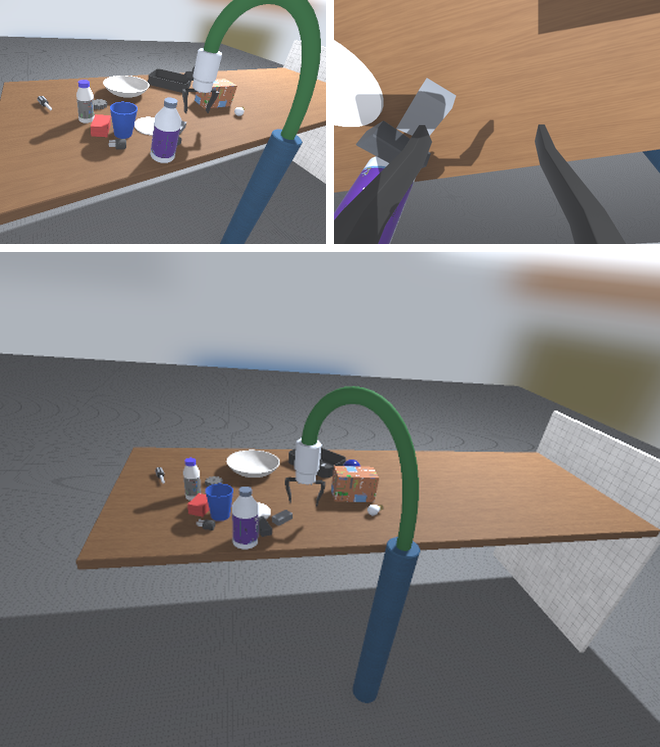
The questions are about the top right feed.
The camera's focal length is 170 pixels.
Checking the block at (427, 108) against the spot at pixel (580, 6), the farther from the camera turns out to be the block at (427, 108).
From where the picture was taken, the spot at pixel (444, 60) is about 13.0 cm away.
The picture puts the coaster at (336, 82) at a depth of 13.9 cm.
Checking the spot at pixel (488, 157) against the spot at pixel (580, 133), the one with less depth is the spot at pixel (580, 133).
